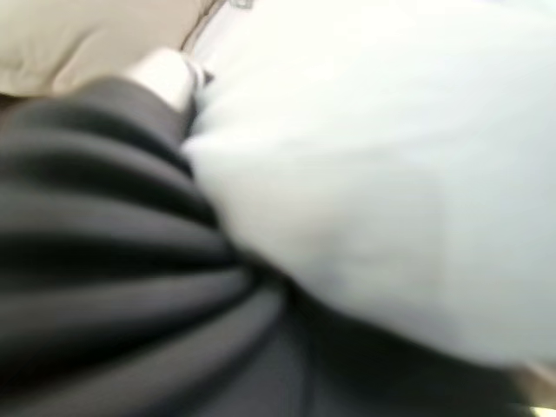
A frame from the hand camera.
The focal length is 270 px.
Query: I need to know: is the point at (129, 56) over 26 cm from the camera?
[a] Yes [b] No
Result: [a]
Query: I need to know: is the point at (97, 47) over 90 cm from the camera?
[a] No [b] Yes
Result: [a]
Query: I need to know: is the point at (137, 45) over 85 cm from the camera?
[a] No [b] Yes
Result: [a]
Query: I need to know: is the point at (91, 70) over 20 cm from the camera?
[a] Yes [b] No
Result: [a]
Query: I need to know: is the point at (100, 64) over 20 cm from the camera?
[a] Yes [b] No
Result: [a]
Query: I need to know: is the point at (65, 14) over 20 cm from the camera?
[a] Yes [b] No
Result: [a]
